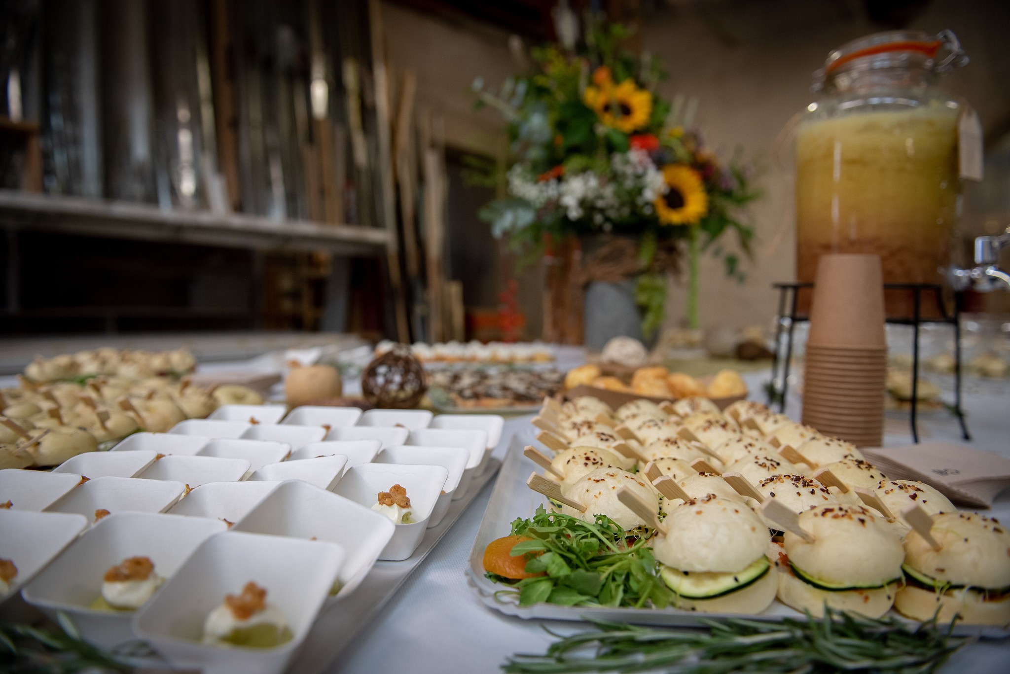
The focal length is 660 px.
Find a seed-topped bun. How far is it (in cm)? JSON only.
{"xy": [846, 547], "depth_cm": 30.9}
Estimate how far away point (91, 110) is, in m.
1.367
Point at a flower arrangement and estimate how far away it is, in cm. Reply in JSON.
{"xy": [609, 164], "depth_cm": 98.4}
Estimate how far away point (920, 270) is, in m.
0.604
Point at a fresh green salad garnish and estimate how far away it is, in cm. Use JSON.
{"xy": [585, 563], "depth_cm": 33.1}
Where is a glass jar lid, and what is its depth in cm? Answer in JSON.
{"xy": [894, 54], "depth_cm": 60.3}
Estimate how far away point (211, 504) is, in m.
0.369
